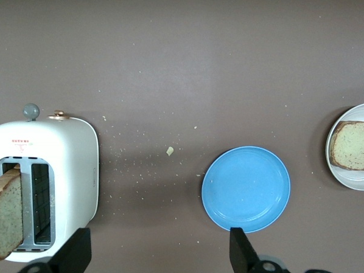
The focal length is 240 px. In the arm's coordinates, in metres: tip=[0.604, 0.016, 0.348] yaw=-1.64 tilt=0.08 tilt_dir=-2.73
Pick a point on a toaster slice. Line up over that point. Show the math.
Toaster slice: at (3, 217)
Spot straight below the gripper: (165, 146)
Gap right in the image ~ -0.217 m
Gap up in the image ~ -0.056 m
Image right, in the arm's axes = (cos(yaw), sin(yaw)) = (cos(-1.64), sin(-1.64)) = (-0.069, -0.998)
Image up, in the arm's axes = (-sin(yaw), cos(yaw)) = (0.998, -0.069)
Move = gap right * image right + gap up * image up = -0.217 * (-0.069, -0.998) + (-0.056) * (0.998, -0.069) = (-0.041, 0.220) m
New position = tip + move = (0.604, 0.016) + (-0.041, 0.220) = (0.563, 0.236) m
Length of the move = sqrt((-0.041)**2 + 0.220**2) = 0.224 m
Lined up before the move (within 0.02 m)? 0.224 >= 0.02, so no
